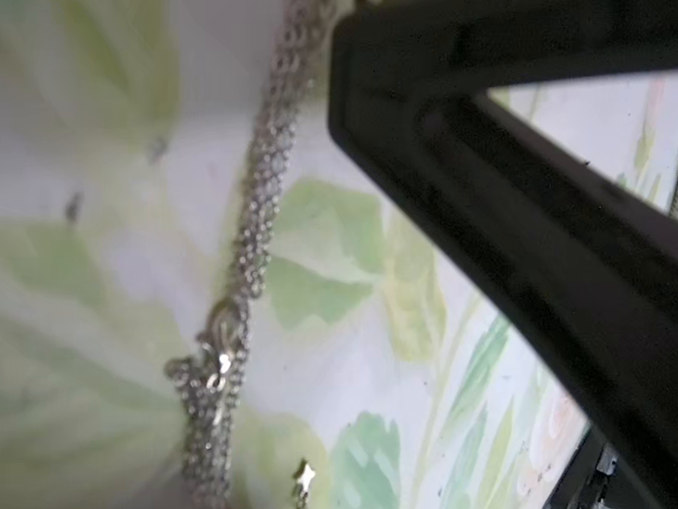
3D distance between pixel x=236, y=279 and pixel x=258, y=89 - 1 in
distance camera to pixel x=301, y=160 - 3 in
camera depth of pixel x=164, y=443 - 3 in
